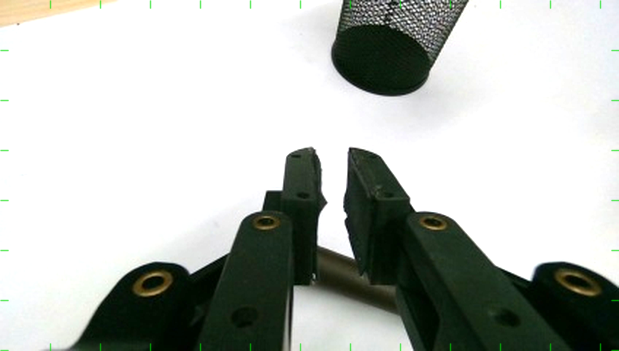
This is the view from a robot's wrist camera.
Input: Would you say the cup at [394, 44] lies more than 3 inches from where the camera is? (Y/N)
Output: Y
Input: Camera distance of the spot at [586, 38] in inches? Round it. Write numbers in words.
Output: thirteen inches
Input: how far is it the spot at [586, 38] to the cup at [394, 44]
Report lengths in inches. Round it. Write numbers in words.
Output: ten inches
